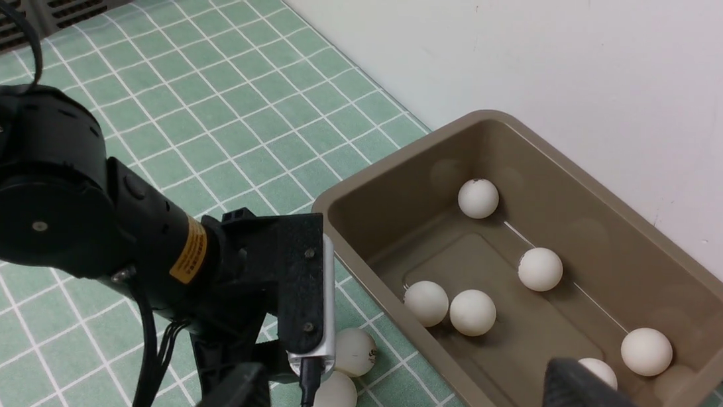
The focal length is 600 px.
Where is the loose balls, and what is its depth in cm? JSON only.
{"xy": [354, 352], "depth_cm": 50.6}
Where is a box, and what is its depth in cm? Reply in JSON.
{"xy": [700, 285], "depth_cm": 47.9}
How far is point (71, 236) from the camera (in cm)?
28.0
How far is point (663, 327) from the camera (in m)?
0.525
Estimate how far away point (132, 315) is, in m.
0.537
